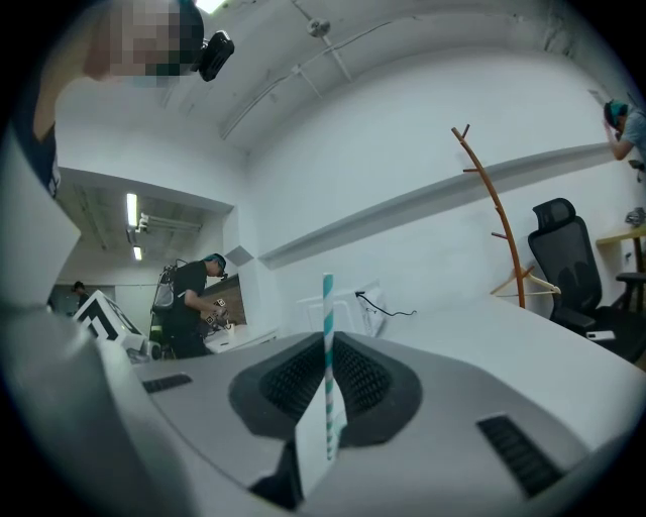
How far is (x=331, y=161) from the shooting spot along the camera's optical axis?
117.9cm

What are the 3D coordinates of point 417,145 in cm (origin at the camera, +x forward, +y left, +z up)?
(83.6, -64.7, 78.2)

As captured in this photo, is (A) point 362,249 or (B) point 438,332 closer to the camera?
(B) point 438,332

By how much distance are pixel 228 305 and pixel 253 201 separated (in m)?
1.79

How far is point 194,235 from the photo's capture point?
10.533ft

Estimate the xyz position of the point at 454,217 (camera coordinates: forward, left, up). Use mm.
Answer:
(835, -877, 266)

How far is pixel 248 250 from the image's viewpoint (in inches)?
61.27

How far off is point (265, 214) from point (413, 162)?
1.45 m

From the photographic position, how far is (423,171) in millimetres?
823

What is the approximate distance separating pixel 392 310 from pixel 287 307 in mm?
1058

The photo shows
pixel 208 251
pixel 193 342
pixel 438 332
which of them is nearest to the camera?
pixel 438 332

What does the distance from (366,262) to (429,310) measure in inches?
21.85

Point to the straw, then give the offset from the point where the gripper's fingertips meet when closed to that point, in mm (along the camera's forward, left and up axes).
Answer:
(328,304), offset (-7, -9, 21)

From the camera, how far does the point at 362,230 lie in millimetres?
1182

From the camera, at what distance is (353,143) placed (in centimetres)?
108.1

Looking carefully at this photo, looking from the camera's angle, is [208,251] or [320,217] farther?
[208,251]

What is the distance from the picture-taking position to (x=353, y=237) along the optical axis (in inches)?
48.01

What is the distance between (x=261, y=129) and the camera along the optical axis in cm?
163.6
